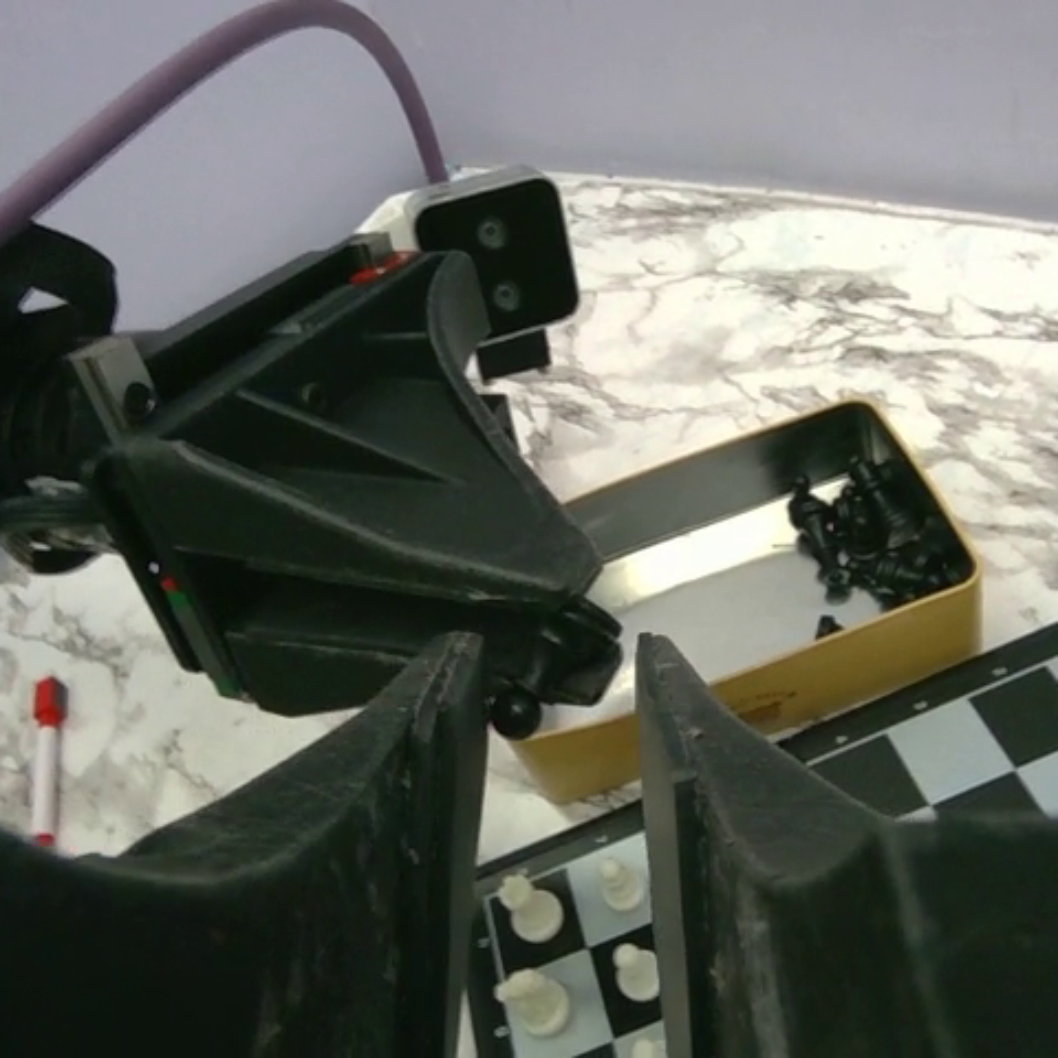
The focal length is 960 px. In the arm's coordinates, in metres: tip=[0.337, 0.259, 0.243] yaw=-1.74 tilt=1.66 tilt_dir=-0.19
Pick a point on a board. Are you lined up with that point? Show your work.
Board: pixel (1003, 737)
Spot straight below the gripper: (558, 656)
Offset right in the picture ≈ 0.096 m
Offset up in the picture ≈ 0.097 m (measured parallel to the ground, though from here the point appears below the landing spot)
Picture right, in the arm's axes = (cos(yaw), sin(yaw)) = (cos(-1.74), sin(-1.74)) = (-0.168, -0.986)
Picture up, in the arm's axes = (-sin(yaw), cos(yaw)) = (0.986, -0.168)
Move = offset right × picture right + offset up × picture up = 0.096 × (-0.168, -0.986) + 0.097 × (0.986, -0.168) = (0.080, -0.111) m
Target = tip + move = (0.337, 0.259) + (0.080, -0.111) = (0.417, 0.148) m
Distance to move = √(0.080² + (-0.111)²) = 0.137 m
Lined up (within 0.02 m)? 0.137 ≥ 0.02, so no
